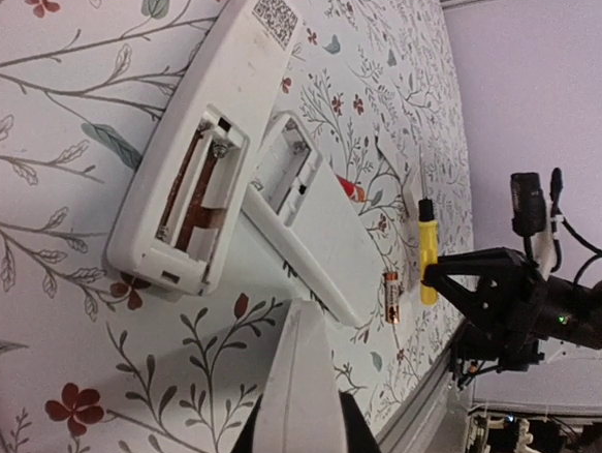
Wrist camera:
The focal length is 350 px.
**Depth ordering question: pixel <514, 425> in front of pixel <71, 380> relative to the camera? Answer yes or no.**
No.

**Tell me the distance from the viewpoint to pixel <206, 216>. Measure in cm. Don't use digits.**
Twelve centimetres.

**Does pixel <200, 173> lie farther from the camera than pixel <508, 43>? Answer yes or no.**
No.

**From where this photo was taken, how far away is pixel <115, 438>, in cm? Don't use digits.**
Ten centimetres.

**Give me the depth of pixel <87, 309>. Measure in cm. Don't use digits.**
Ten centimetres.

